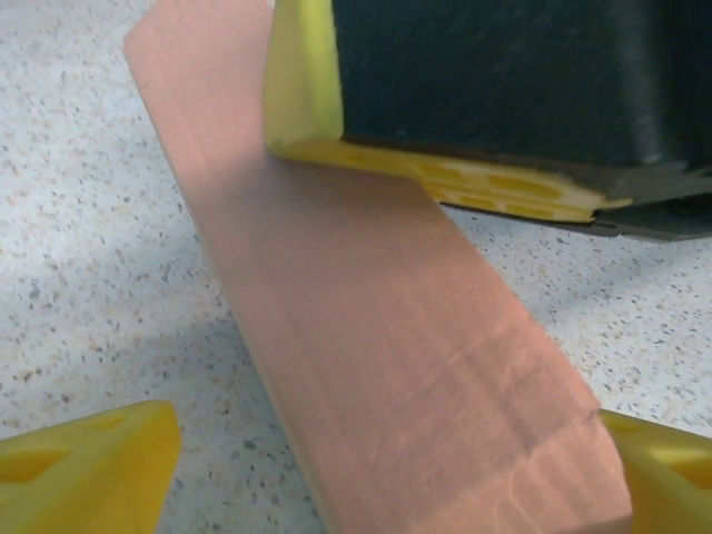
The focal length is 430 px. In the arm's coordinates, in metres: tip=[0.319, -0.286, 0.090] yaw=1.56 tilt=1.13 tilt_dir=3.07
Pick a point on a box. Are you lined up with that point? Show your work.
Box: at (367, 335)
Spot straight below the gripper: (361, 425)
Error right in the image ≈ -0.003 m
Error up in the image ≈ 0.007 m
Image right, in the arm's axes = (cos(yaw), sin(yaw)) = (cos(1.56), sin(1.56)) = (0.011, 1.000)
Image up, in the arm's axes = (-sin(yaw), cos(yaw)) = (-1.000, 0.011)
Move = error right × image right + error up × image up = -0.003 × (0.011, 1.000) + 0.007 × (-1.000, 0.011) = (-0.007, -0.003) m
New position = tip + move = (0.319, -0.286) + (-0.007, -0.003) = (0.312, -0.289) m
Length of the move = √((-0.007)² + (-0.003)²) = 0.008 m
Lined up (within 0.02 m)? 0.008 < 0.02, so yes
